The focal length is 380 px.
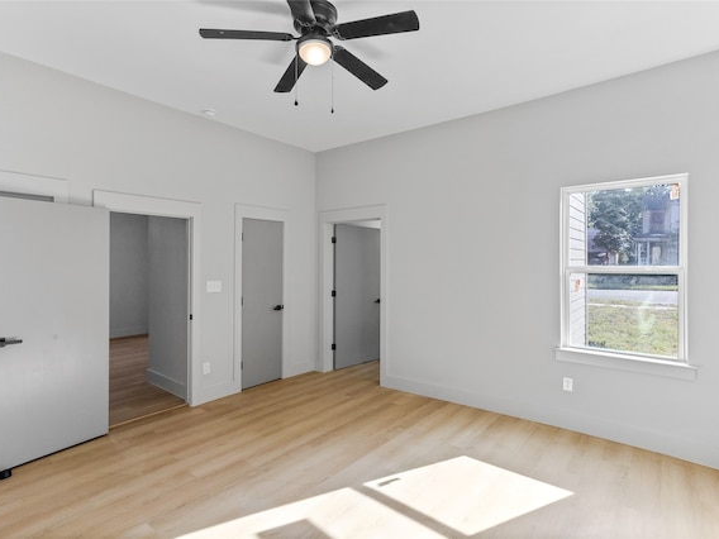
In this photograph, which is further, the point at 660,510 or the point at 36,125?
the point at 36,125

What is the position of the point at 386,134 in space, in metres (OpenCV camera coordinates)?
(0.35, -1.69, 4.76)

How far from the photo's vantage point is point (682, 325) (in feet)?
9.78

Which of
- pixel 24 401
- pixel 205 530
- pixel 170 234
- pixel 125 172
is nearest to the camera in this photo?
pixel 205 530

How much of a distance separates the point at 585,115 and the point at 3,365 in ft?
17.0

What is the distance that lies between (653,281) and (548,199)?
3.67ft

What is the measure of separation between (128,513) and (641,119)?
475 cm

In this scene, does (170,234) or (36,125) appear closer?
(36,125)

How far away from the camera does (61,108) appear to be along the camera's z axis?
131 inches

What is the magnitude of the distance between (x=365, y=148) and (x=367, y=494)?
397 centimetres

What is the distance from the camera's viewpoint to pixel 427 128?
4.44m

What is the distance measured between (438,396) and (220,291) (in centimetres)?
281

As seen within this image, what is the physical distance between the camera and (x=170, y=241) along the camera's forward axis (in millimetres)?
4548

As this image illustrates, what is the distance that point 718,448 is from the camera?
2.80 metres

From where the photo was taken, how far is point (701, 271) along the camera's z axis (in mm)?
2881

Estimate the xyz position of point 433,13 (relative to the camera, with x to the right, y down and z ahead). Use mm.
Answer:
(487, -1678, 2476)

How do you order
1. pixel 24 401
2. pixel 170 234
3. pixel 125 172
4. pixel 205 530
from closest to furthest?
1. pixel 205 530
2. pixel 24 401
3. pixel 125 172
4. pixel 170 234

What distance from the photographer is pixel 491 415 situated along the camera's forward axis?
3.88m

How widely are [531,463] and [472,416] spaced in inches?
37.4

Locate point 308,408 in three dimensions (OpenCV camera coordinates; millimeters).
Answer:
(-553, 1505, 4142)

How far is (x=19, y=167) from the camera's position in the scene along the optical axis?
10.2 ft

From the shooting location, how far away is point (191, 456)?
3094mm

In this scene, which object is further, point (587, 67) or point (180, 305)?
point (180, 305)
